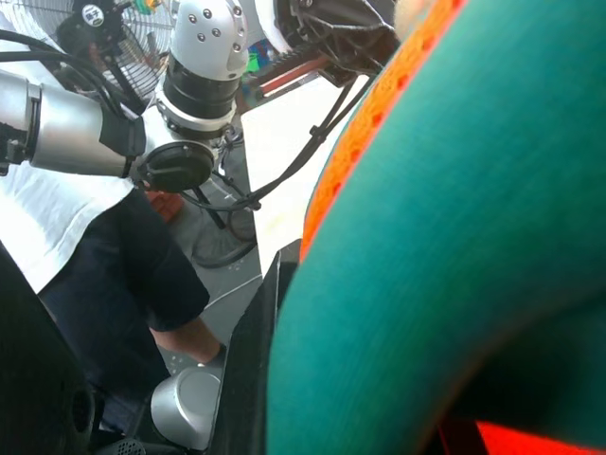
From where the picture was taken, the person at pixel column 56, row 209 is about five hundred sixty-six millimetres away.
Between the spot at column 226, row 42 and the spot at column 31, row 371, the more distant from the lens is the spot at column 226, row 42.
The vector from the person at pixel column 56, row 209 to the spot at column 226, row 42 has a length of four hundred sixty-nine millimetres.
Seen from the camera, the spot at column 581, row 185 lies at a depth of forty-eight millimetres.
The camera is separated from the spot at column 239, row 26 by two hundred thirty-five millimetres.
